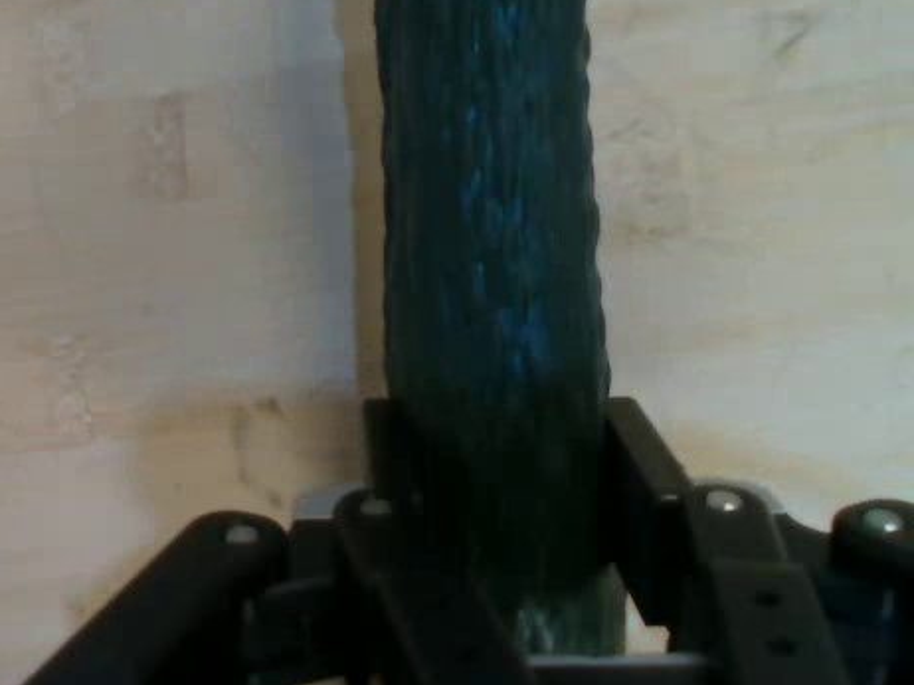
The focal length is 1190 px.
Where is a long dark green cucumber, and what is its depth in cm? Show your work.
Position in the image: (499, 371)
Edges: (388, 224), (595, 213)
Size in pixels = sqrt((595 - 388)**2 + (224 - 213)**2) = 207 px
Actual size ~ 3.0 cm
Distance = focal length * actual size / size in pixels = 1190 * 3.0 / 207 = 17.2 cm
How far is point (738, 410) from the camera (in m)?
0.229
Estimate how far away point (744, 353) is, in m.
0.230
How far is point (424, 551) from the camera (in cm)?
12.2
